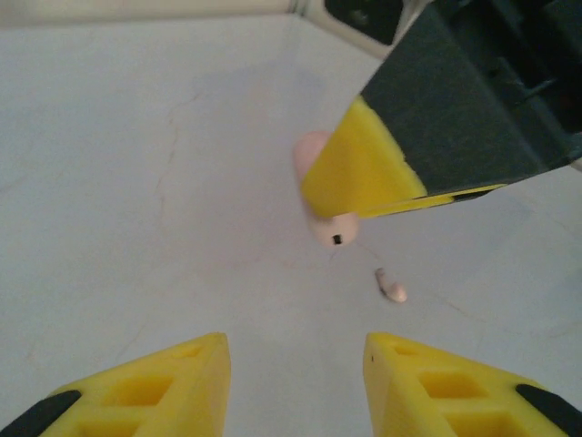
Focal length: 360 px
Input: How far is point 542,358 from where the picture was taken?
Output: 27.9 centimeters
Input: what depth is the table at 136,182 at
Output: 30.6 centimeters
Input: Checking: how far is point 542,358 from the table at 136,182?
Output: 36.1 centimeters
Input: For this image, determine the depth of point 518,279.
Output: 33.9 centimeters
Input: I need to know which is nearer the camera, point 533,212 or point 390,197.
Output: Point 390,197
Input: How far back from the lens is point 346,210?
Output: 11.7 centimeters
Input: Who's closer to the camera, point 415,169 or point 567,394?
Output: Point 415,169
